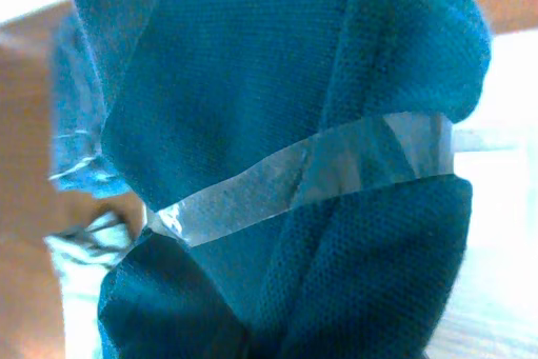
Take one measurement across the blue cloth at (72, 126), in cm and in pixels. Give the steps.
Actual span ≈ 21.0 cm
Edge pixels: (51, 54), (93, 196)
Span in pixels = √((93 − 51)² + (196 − 54)²) = 148 px
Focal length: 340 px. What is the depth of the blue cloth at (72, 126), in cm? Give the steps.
Distance = focal length × actual span ÷ span in pixels = 340 × 21.0 ÷ 148 = 48.2 cm
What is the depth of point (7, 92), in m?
0.63
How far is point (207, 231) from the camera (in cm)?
11.3
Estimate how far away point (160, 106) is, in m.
0.12
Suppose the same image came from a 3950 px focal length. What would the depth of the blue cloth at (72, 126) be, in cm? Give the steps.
Distance = focal length × actual span ÷ span in pixels = 3950 × 21.0 ÷ 148 = 560.5 cm
